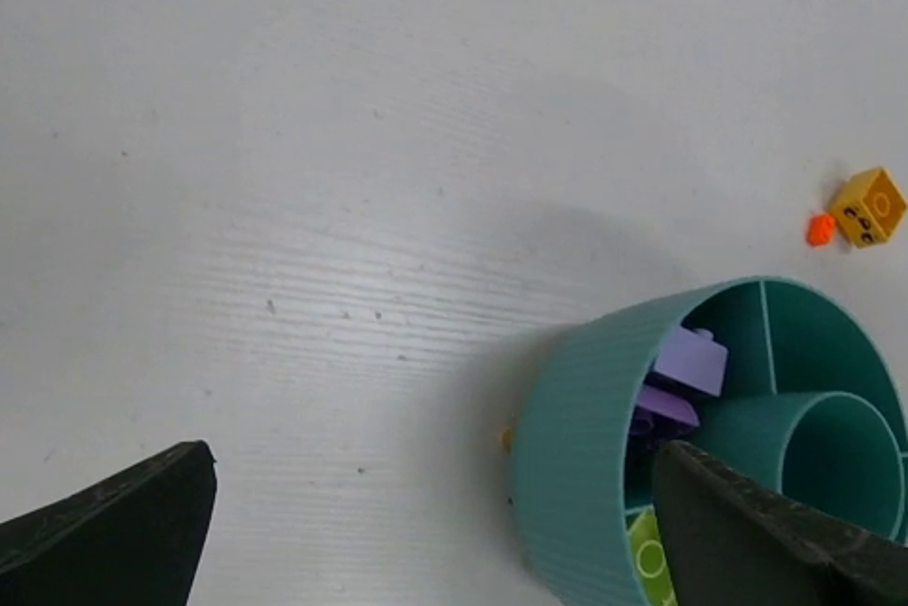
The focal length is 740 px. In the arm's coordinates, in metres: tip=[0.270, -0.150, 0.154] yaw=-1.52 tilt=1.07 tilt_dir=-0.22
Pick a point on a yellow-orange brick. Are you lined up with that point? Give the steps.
Yellow-orange brick: at (867, 204)
Spot straight below the gripper: (274, 463)
Gap right in the picture ~ 0.324 m
Gap up in the picture ~ 0.143 m
Picture right, in the arm's axes = (cos(yaw), sin(yaw)) = (cos(-1.52), sin(-1.52)) = (0.051, -0.999)
Picture up, in the arm's axes = (-sin(yaw), cos(yaw)) = (0.999, 0.051)
Move = gap right * picture right + gap up * picture up = 0.324 * (0.051, -0.999) + 0.143 * (0.999, 0.051) = (0.159, -0.316) m
Goal = tip + move = (0.270, -0.150) + (0.159, -0.316) = (0.429, -0.466) m
Length of the move = sqrt(0.159**2 + (-0.316)**2) = 0.354 m
Lined up (within 0.02 m)? 0.354 >= 0.02, so no
